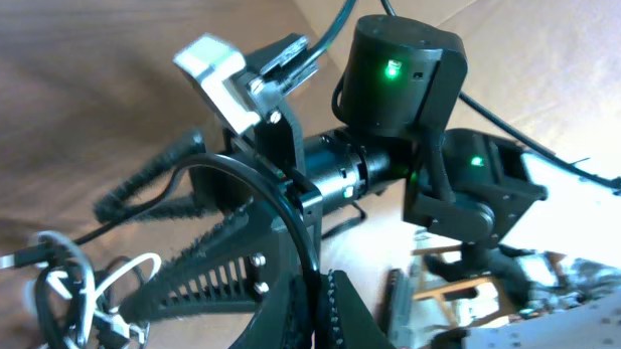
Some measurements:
How far is the spot at pixel (610, 197) from where the picture was taken? Report lengths in millimetres. -> 223 mm
what depth is the spot at pixel (595, 293) at
Report lengths in millimetres. -> 323 mm
Which lies at a shorter distance from the camera: the spot at pixel (593, 50) or the spot at pixel (115, 33)? -> the spot at pixel (115, 33)
For this image, determine the depth of the spot at pixel (395, 199). Report lengths in millimetres. -> 821 mm
How much distance separates the camera from the spot at pixel (441, 159)? Report lengths in millimetres. -> 204 mm
So how far away from us is the spot at pixel (422, 27) in this picture? Report lengths in millimetres. -> 202 mm
In three-dimensional space, how far apart are the spot at pixel (610, 197) and the spot at pixel (395, 199)? Report lengths in millimetres. -> 600 mm
